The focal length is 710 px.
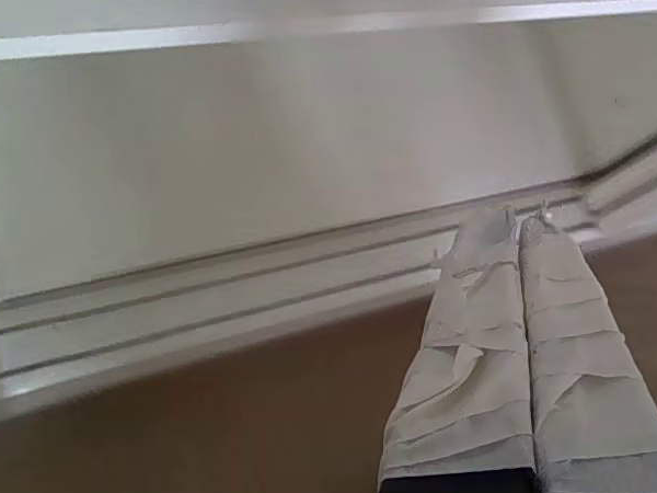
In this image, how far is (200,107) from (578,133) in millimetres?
514

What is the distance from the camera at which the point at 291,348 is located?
89.4cm

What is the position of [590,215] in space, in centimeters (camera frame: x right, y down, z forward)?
(37.1, -4.5, 96.5)

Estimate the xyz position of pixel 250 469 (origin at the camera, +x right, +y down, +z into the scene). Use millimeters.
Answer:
(-88, 259, 844)

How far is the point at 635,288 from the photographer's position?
43.40 inches

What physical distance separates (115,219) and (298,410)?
30.4 cm

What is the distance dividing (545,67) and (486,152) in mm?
170

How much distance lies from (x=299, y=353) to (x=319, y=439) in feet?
0.354

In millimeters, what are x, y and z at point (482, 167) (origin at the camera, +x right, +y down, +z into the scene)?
(215, -111, 971)

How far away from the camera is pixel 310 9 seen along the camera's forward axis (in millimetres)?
413

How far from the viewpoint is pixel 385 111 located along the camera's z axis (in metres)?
0.952

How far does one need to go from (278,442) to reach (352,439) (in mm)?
91

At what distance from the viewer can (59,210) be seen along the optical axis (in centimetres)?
79.2

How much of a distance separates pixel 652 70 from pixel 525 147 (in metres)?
0.218

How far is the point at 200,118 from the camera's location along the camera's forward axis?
87.2cm

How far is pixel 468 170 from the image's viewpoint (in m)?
0.963

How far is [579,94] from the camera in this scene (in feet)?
3.171

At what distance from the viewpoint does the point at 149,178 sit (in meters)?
0.832
